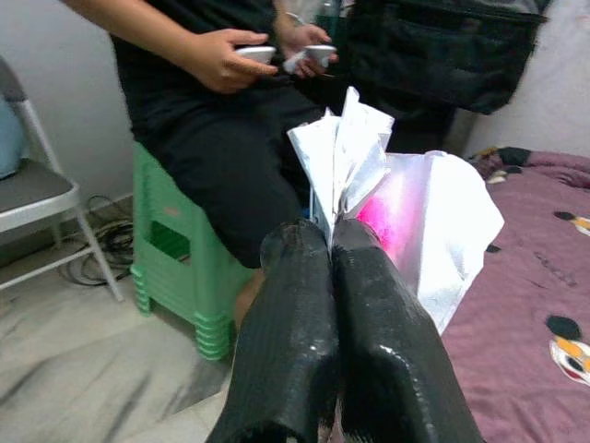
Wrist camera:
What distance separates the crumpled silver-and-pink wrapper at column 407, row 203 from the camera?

about 11.9 centimeters

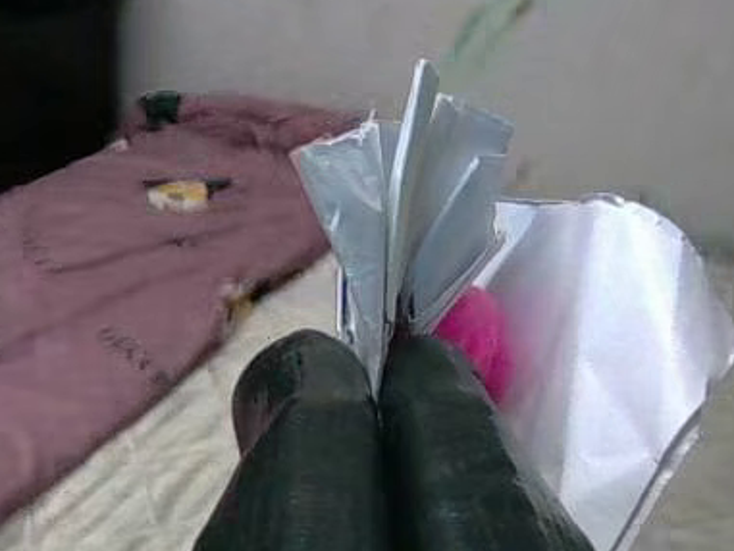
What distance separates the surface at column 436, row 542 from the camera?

about 6.2 centimeters

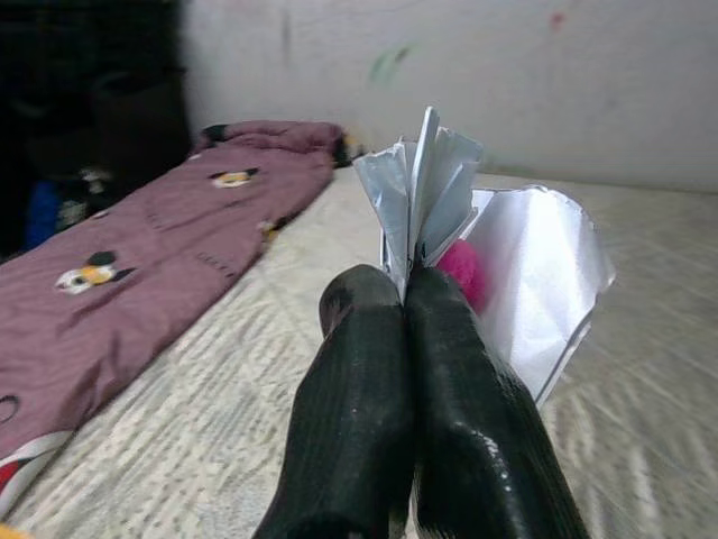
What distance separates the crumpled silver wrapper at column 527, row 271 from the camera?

about 10.9 centimeters

